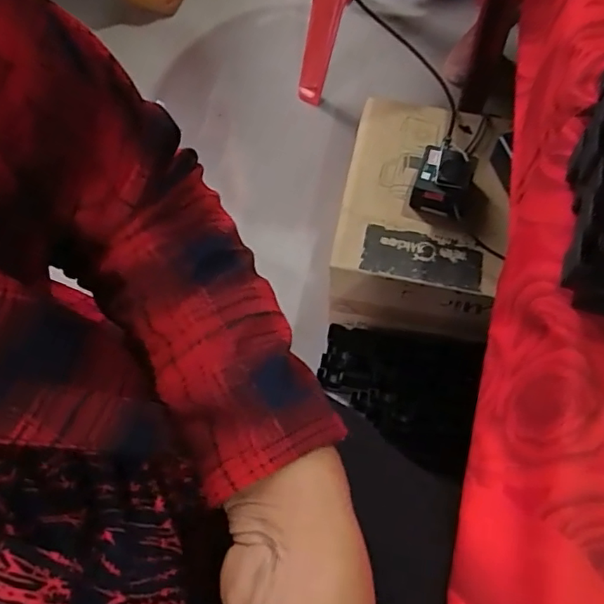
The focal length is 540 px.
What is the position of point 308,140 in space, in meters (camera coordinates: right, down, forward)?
(0.015, -0.364, 1.225)

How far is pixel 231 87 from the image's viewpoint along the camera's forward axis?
1308mm

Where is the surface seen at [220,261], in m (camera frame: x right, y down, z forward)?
(-0.040, -0.020, 0.266)

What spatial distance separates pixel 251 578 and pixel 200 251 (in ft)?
0.478

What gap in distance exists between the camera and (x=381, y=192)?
0.805m

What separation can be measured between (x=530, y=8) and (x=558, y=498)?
2.279 ft

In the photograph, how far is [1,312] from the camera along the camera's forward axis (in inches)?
6.37

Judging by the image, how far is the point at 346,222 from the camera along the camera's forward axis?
2.578 ft

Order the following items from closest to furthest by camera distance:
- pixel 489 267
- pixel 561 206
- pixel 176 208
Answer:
pixel 176 208 < pixel 561 206 < pixel 489 267

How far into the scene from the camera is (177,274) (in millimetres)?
257

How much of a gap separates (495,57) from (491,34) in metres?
0.055

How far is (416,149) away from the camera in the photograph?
844 mm

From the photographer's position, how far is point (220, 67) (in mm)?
1318

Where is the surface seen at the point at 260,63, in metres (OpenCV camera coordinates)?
(-0.098, -0.557, 1.272)

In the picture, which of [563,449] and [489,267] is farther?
[489,267]

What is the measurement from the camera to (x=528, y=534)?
29.5 cm

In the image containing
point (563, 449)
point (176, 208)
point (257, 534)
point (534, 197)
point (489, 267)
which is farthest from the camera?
point (489, 267)

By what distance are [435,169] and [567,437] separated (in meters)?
0.527

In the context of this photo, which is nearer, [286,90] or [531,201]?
[531,201]

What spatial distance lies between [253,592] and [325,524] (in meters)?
0.037

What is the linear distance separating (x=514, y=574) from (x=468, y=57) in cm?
128.5

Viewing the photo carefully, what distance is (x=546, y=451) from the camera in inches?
12.35

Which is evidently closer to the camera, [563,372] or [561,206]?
[563,372]
